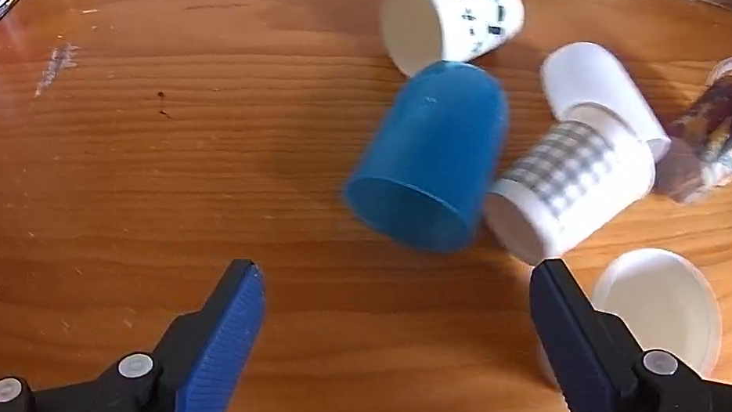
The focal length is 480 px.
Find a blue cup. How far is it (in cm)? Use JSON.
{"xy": [420, 183], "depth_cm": 23.0}
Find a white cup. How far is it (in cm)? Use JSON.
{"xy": [580, 74], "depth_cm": 30.1}
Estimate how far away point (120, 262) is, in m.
0.245
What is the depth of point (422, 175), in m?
0.233
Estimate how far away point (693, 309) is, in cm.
19.5
